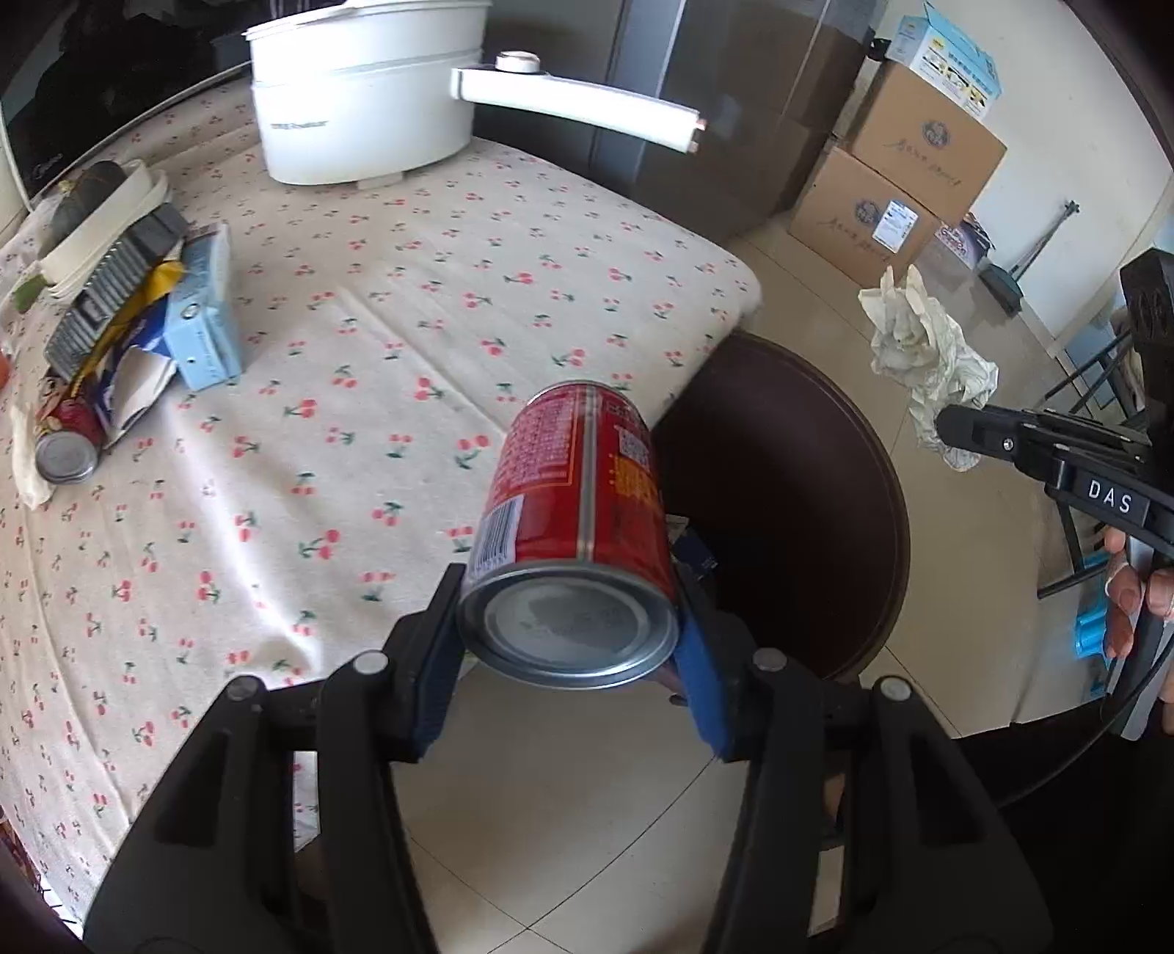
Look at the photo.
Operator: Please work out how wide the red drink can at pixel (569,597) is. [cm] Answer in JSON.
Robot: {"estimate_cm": 4.5}
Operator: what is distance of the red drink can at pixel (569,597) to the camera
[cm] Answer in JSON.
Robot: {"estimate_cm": 9.1}
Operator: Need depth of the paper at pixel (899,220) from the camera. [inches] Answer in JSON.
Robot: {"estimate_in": 29.5}
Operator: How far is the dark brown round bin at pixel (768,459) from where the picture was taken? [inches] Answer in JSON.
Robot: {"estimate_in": 15.1}
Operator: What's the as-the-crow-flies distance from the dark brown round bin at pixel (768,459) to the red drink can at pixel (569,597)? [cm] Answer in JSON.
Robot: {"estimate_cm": 34.7}
